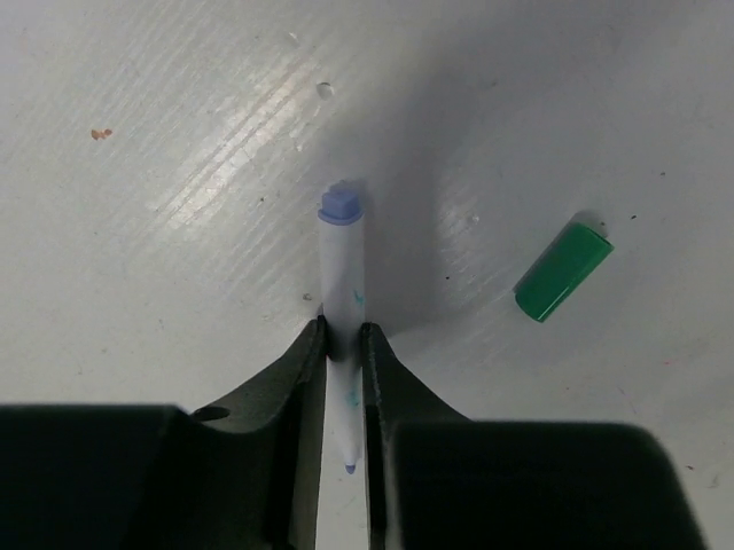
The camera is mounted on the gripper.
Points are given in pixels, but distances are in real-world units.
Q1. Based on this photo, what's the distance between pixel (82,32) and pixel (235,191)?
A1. Looks like 53 millimeters.

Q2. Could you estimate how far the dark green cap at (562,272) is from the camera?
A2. That's 133 millimeters.

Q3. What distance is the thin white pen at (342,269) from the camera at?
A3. Close to 131 millimeters.

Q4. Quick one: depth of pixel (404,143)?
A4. Maybe 122 millimeters.

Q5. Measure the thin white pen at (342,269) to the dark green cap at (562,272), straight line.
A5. ~65 millimeters

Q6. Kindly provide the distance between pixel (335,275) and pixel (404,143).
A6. About 42 millimeters.

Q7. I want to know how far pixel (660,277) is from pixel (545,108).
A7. Best guess: 66 millimeters.

